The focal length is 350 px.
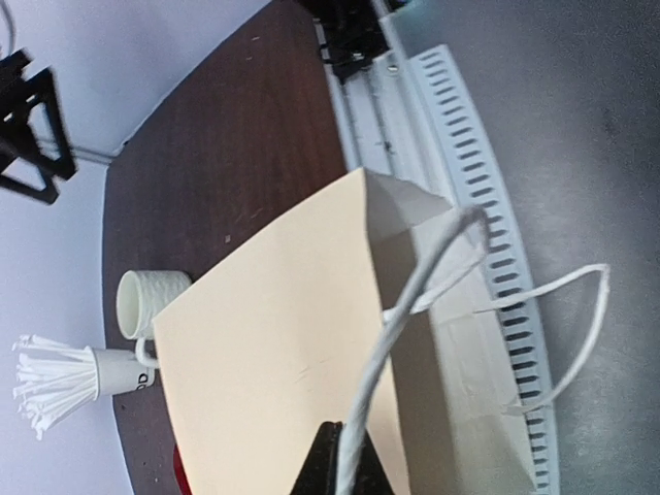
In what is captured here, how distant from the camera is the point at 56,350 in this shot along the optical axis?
1.355ft

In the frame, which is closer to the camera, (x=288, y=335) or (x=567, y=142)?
(x=288, y=335)

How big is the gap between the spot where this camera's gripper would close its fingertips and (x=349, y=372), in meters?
0.06

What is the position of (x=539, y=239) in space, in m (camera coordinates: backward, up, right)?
(-0.221, 0.013, 0.144)

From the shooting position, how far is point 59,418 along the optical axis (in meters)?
0.34

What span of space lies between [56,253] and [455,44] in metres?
0.89

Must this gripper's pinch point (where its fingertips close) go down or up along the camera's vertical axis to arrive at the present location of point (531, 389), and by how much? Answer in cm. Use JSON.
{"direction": "down", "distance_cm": 4.1}

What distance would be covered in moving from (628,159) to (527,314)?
0.455ft

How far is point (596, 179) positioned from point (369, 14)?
28.4cm

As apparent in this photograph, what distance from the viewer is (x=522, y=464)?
19.9cm

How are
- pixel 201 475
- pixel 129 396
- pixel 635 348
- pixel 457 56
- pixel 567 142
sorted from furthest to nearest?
pixel 129 396
pixel 457 56
pixel 201 475
pixel 567 142
pixel 635 348

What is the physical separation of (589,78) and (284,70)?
1.127 ft

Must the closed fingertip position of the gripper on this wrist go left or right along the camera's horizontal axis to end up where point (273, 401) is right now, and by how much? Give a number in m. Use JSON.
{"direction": "left", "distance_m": 0.039}

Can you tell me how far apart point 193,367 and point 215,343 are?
4.3 cm

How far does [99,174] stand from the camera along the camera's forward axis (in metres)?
0.77

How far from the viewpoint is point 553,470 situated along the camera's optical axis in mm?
191

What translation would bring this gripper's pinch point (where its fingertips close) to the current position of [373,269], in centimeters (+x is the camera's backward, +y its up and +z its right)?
(-5.4, 4.8, 1.4)

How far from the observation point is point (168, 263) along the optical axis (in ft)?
1.64

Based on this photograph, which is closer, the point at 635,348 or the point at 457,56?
the point at 635,348

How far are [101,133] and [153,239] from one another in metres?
0.44

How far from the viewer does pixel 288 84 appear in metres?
0.39

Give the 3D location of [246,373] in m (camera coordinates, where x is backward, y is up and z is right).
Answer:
(-0.202, -0.072, -0.057)

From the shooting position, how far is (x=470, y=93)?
258mm

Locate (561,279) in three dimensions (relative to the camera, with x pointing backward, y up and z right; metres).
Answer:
(-0.210, -0.015, 0.156)

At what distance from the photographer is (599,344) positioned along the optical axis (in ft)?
0.62

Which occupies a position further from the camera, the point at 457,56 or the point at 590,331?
the point at 457,56

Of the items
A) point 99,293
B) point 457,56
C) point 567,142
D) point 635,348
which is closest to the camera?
point 635,348
